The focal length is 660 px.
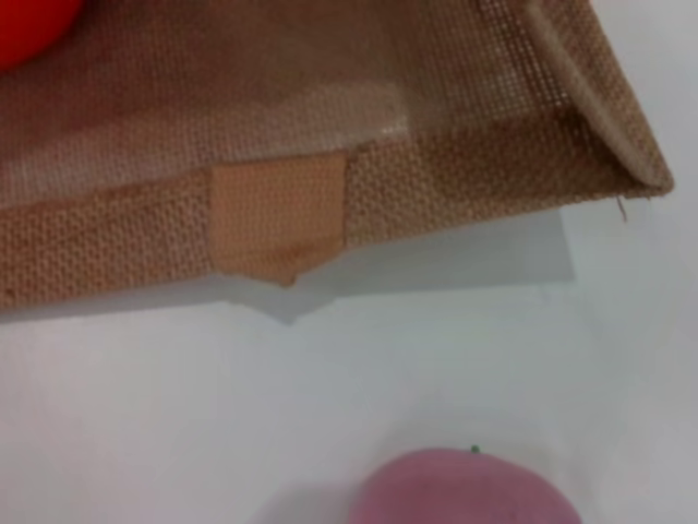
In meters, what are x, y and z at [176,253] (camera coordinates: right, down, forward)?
(-0.053, -0.003, 0.196)

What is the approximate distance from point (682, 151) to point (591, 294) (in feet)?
0.242

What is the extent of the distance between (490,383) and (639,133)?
0.301 ft

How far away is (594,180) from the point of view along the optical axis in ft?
0.651

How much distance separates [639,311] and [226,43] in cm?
17.0

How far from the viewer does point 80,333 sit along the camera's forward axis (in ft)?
0.640

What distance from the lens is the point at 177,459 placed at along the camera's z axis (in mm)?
193

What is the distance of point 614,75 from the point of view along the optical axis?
210mm

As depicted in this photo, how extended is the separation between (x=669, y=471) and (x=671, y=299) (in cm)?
6.0

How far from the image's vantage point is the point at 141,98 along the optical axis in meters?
0.207

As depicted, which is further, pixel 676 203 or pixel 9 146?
pixel 676 203

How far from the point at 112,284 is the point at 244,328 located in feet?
0.134

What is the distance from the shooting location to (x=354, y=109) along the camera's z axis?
0.207 meters

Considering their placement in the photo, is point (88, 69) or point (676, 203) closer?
point (88, 69)

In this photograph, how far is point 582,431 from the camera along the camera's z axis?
22.4 centimetres

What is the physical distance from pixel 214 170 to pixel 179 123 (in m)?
0.020

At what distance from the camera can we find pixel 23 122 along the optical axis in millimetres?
203

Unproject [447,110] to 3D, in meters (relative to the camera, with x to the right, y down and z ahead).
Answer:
(0.028, -0.047, 0.204)

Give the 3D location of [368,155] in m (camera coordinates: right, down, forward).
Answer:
(0.004, -0.033, 0.200)

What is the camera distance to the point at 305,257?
0.193 metres

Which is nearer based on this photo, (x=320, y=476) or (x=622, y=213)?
(x=320, y=476)
